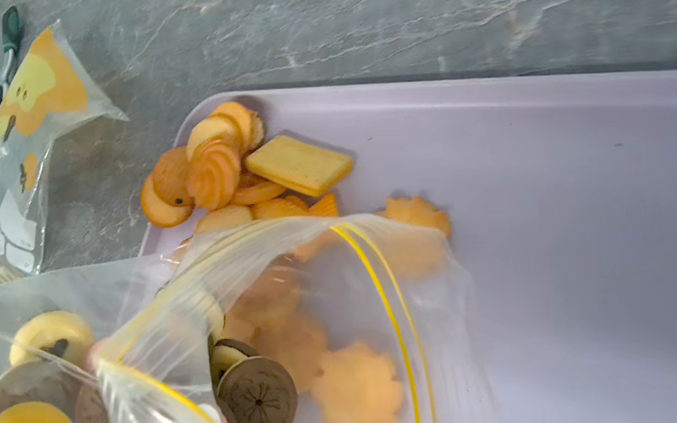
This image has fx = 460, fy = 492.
By how much does the camera's distance to the point at 388,128 exceed its distance to the point at 532,290? Tell me briefly. Just about 5.4 cm.
By how much does the camera's distance to the point at 506,5 exceed its distance to the point at 482,219? Tell me briefly. Just about 4.1 cm.
By how much does the camera's distance to the point at 486,16 exceed its distance to the point at 626,330? Tell me briefly. Just about 7.7 cm.
Please compute the straight-line distance between the point at 388,128 and the point at 626,330. Tell me briefly. Looks like 14.2 cm.
Quick one: depth of the point at 248,1? Tell me briefly. The camera is 37.0 cm from the point at 248,1.
Q: distance between the point at 482,219 and the point at 248,1? Tell me briefly. ~24.5 cm
Please give distance of the point at 486,16 from the point at 532,290. Tell me briefly. About 14.7 cm, straight-line.
